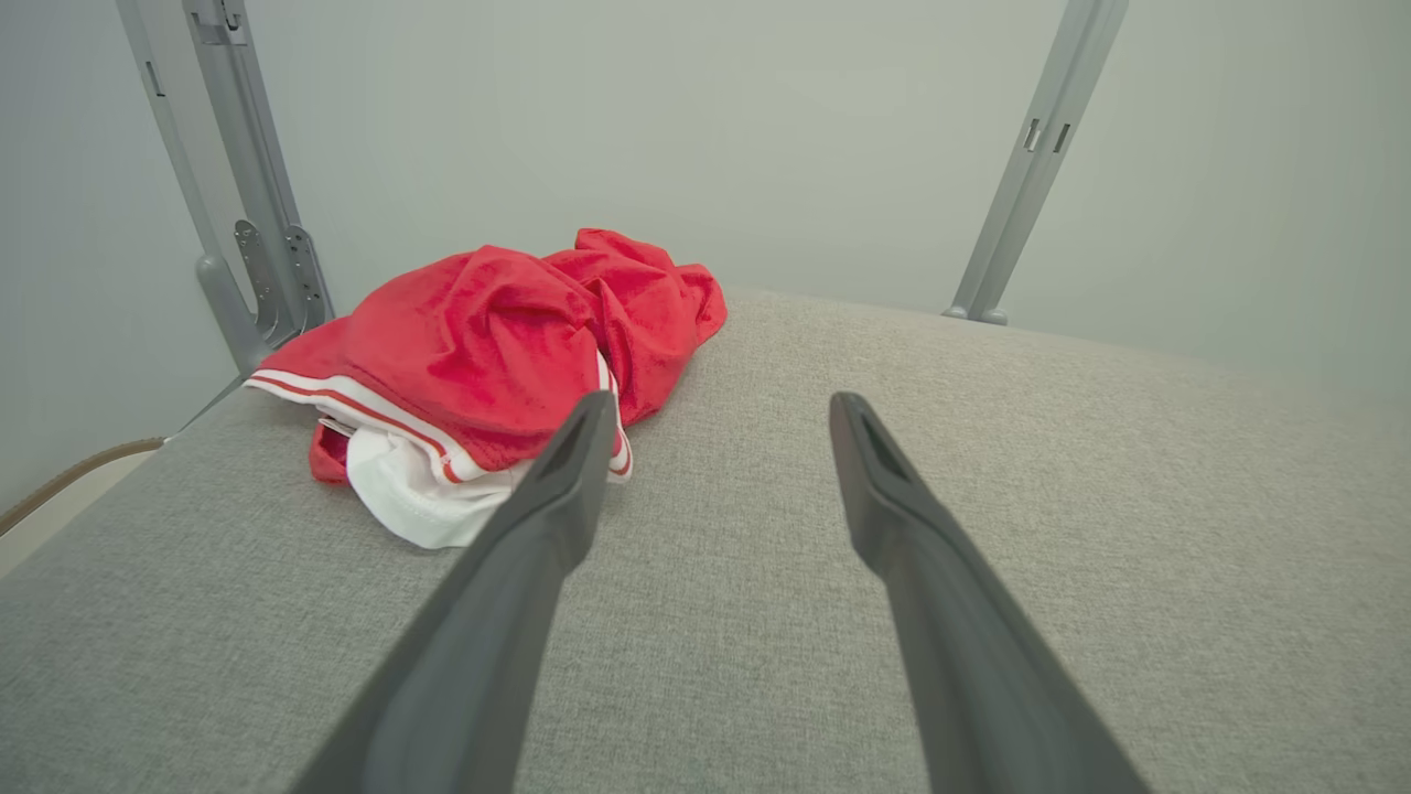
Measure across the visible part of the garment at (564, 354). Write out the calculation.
Physical size ≈ 25.5 cm
Opposite edges: (309, 460), (720, 291)
Apparent size = √((720 - 309)² + (460 - 291)²) = 444 px
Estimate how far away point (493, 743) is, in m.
0.060
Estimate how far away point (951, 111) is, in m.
0.613
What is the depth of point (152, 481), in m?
0.223
